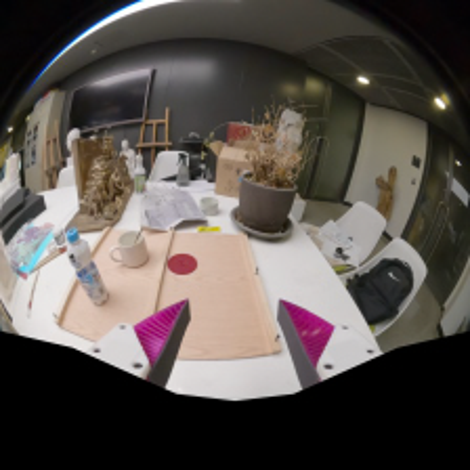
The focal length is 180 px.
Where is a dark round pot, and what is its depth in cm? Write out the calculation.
Location: (261, 208)
Endpoints: (241, 201), (288, 211)
Size in the image = √((288 - 241)² + (211 - 201)²) = 48 px
True size ≈ 18.4 cm
Distance = focal length × true size / size in the image = 180 × 18.4 / 48 = 69.0 cm
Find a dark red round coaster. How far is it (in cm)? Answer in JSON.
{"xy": [181, 265], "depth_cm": 52.9}
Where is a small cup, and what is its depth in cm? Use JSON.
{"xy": [135, 252], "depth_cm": 46.5}
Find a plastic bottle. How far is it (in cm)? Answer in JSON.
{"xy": [95, 286], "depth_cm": 32.2}
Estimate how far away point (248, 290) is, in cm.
48.6
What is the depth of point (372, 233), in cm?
109.5
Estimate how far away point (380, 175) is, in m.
2.621
